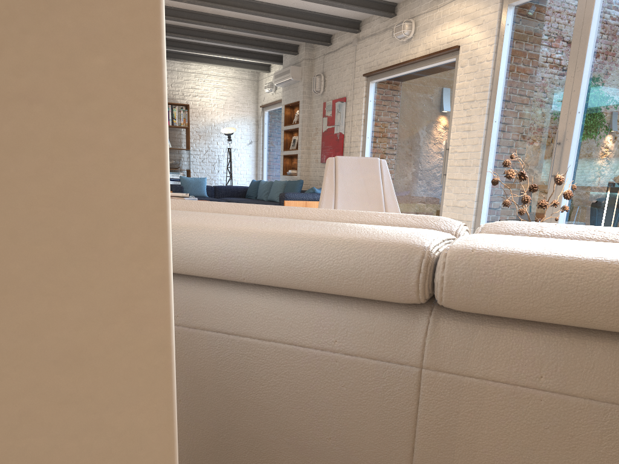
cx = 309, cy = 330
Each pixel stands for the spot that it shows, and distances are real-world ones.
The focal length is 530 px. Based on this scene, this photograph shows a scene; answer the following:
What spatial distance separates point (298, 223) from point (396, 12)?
7166 millimetres

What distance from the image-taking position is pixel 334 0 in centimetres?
643

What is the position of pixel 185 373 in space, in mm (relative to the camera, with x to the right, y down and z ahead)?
(-223, 77, 951)

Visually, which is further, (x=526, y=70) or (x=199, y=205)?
(x=526, y=70)

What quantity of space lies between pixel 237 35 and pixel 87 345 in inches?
373

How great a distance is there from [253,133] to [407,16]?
5.58 meters

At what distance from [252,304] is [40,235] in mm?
496

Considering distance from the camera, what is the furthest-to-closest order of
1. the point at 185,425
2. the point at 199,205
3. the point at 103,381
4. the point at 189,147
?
1. the point at 189,147
2. the point at 199,205
3. the point at 185,425
4. the point at 103,381

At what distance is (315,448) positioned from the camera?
0.87 metres

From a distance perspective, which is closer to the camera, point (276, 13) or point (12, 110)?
point (12, 110)

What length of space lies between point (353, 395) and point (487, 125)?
5569mm

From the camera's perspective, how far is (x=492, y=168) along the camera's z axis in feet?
18.5

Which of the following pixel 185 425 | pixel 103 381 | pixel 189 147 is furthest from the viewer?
pixel 189 147

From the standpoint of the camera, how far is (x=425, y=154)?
6.62m

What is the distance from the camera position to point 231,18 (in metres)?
7.61

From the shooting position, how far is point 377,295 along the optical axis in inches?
30.1

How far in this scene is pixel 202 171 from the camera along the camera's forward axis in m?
11.3

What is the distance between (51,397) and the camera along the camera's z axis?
16.5 inches

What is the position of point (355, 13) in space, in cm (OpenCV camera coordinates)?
(62, -434, 721)

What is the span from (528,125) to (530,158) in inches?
12.8

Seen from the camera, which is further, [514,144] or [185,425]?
[514,144]

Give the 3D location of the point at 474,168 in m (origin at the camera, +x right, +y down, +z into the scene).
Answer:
(1.80, -1.76, 5.74)

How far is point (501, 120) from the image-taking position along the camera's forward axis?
5.47 m
